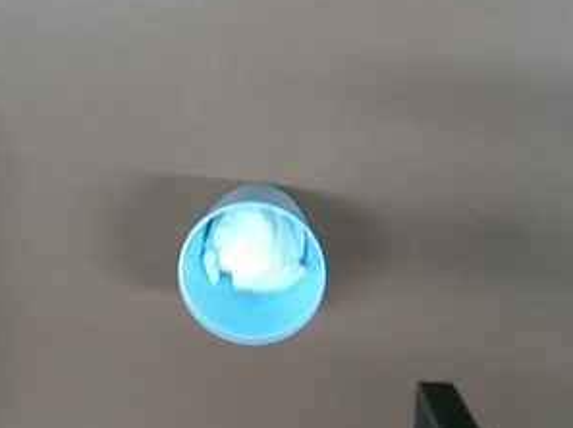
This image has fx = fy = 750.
Depth comparison of pixel (321, 334) and pixel (209, 321): the farther is pixel (321, 334).
The z-distance from the camera to pixel (529, 270) is 482 mm.
Going straight from pixel (321, 334) to pixel (348, 126) covers 137 mm.
